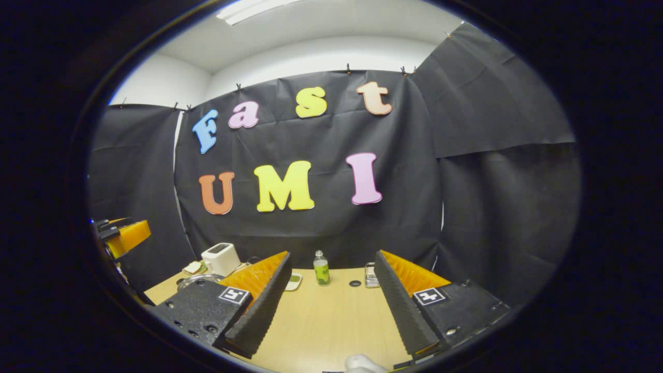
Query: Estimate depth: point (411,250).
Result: ~32.3 inches.
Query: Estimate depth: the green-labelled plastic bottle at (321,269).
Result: ~24.1 inches.
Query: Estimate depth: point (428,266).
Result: ~32.0 inches.
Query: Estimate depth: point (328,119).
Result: ~32.9 inches.
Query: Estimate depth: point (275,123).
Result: ~34.0 inches.
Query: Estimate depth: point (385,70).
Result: ~31.3 inches.
